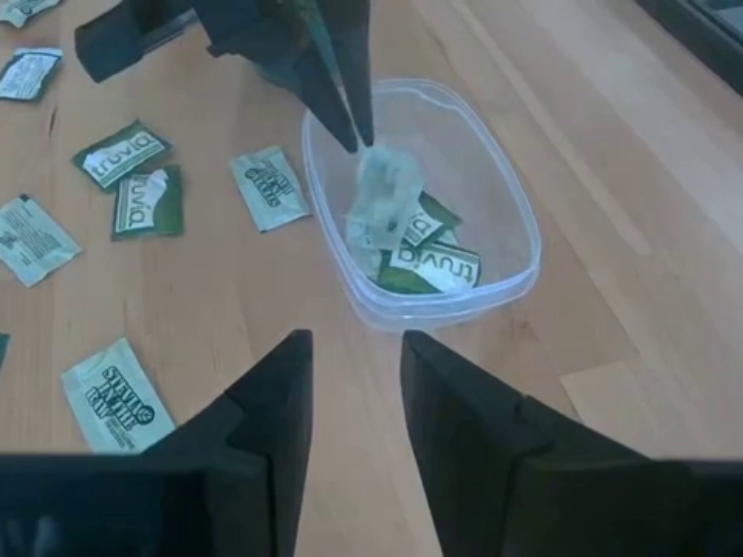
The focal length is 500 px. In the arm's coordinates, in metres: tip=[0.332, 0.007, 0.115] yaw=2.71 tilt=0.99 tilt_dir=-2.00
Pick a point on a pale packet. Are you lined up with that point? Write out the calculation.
Pale packet: pixel (376, 189)
Spot straight below the gripper: (338, 497)
Offset right in the picture ≈ 0.026 m
Offset up in the picture ≈ 0.161 m
Picture right, in the arm's axes = (cos(yaw), sin(yaw)) = (cos(2.71), sin(2.71)) = (-0.908, 0.418)
Picture up, in the arm's axes = (-sin(yaw), cos(yaw)) = (-0.418, -0.908)
Move = offset right · picture right + offset up · picture up = 0.026 · (-0.908, 0.418) + 0.161 · (-0.418, -0.908) = (-0.091, -0.135) m
New position = tip + move = (0.332, 0.007) + (-0.091, -0.135) = (0.241, -0.128) m
Length of the move = √((-0.091)² + (-0.135)²) = 0.163 m
Lined up (within 0.02 m)? 0.163 ≥ 0.02, so no
